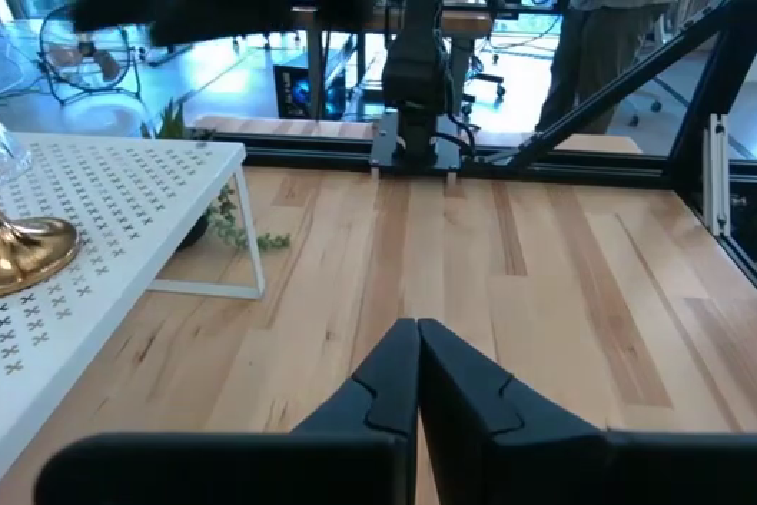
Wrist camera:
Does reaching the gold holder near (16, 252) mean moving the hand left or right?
My answer: left.
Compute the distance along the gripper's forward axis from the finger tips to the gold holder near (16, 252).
12.7cm.
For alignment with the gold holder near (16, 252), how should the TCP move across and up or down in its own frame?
Shift 19.7cm left and 2.1cm down.
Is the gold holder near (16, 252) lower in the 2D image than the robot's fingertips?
No.
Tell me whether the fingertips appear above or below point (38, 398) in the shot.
The fingertips appear above point (38, 398) in the shot.
